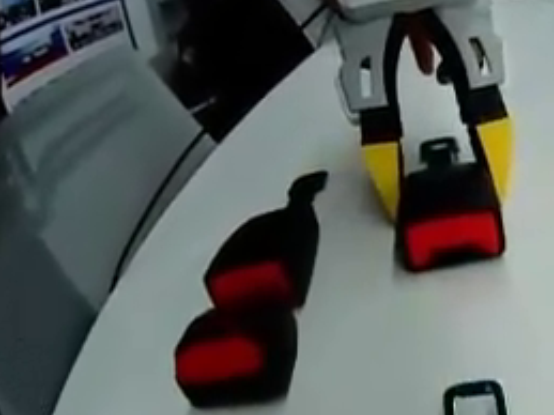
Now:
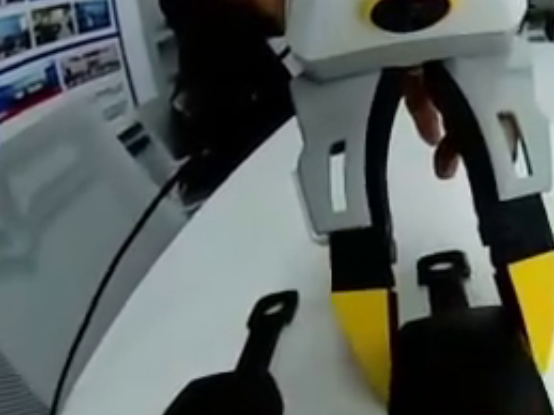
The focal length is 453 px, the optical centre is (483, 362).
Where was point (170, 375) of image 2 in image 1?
[223, 233]
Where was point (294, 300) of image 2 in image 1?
[324, 176]
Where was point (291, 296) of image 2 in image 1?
[322, 174]
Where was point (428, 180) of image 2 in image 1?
[427, 101]
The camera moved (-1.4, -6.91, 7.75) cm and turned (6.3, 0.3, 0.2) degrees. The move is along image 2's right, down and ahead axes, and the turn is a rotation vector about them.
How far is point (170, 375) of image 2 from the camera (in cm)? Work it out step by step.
Same point in image 1: (223, 233)
Lens distortion: too large to triangulate
Depth by eye: about 21.1 cm
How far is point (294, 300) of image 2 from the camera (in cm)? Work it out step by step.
Same point in image 1: (324, 176)
Lens distortion: too large to triangulate
Depth by eye: about 24.0 cm
